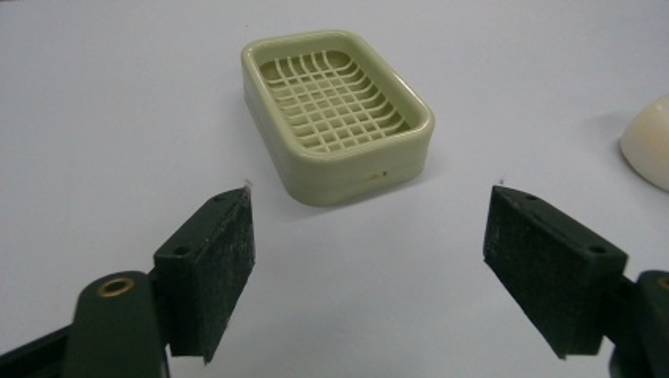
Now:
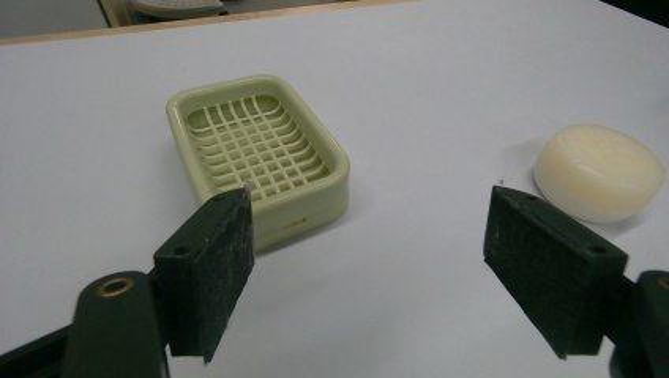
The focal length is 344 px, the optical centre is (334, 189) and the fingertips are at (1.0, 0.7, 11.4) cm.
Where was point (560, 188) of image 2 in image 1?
[655, 157]
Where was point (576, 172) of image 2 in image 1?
out of view
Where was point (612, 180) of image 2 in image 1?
out of view
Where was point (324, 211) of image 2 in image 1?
[405, 166]
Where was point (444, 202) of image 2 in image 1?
[523, 168]
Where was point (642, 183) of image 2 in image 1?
out of view
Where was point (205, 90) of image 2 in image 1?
[278, 41]
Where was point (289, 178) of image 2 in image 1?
[367, 132]
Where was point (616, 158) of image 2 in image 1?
out of view
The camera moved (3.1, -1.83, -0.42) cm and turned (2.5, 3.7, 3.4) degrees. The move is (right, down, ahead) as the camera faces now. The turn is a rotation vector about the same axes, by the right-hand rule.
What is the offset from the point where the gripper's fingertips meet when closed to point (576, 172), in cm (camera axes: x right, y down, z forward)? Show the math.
Match in image 1: out of view, so can't triangulate
Depth: about 20.5 cm
Right of the camera: about 14.6 cm
Down from the camera: about -1.0 cm
Offset = (right, down, depth) - fingertips = (14.6, -1.0, 20.5) - (1.0, 0.7, 11.4) = (13.6, -1.7, 9.1) cm
Would the fingertips close on that exact spot? no
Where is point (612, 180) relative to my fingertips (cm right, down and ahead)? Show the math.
Match in image 1: out of view, so can't triangulate
Depth: about 19.9 cm
Right of the camera: about 16.3 cm
Down from the camera: about -0.5 cm
Offset = (right, down, depth) - fingertips = (16.3, -0.5, 19.9) - (1.0, 0.7, 11.4) = (15.3, -1.2, 8.5) cm
Would the fingertips close on that exact spot? no
